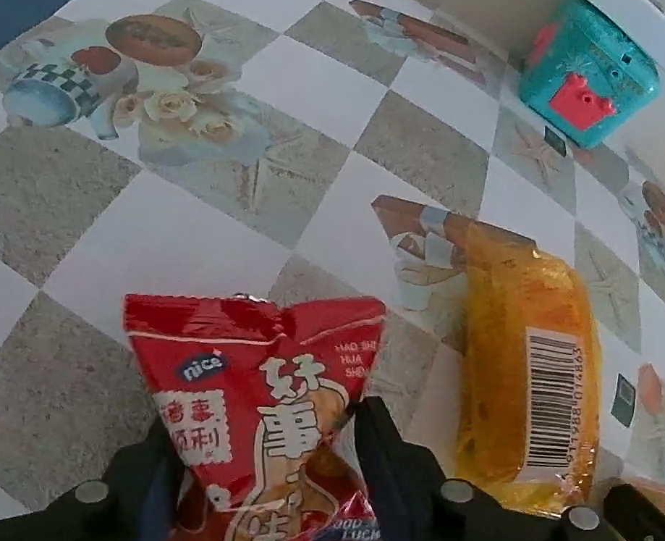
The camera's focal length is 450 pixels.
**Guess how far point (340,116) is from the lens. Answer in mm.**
203 mm

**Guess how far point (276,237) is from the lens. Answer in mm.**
162 mm

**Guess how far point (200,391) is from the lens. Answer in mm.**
92 mm

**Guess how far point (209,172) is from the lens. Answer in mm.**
165 mm

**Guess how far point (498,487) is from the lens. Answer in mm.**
122 mm

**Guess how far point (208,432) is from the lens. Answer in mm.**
88 mm

